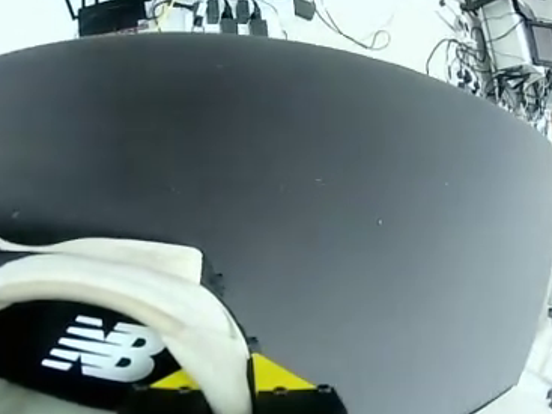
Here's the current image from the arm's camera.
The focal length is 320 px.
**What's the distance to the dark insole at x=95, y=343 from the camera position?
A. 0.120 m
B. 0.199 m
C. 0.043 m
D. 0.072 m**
A

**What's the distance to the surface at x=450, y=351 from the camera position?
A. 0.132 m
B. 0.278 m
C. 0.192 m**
B

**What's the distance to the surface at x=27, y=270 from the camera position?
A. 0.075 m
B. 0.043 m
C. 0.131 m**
A

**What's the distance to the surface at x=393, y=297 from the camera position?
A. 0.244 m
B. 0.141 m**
A

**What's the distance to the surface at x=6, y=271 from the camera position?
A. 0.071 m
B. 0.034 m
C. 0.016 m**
A

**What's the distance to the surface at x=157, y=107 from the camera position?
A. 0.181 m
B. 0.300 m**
A

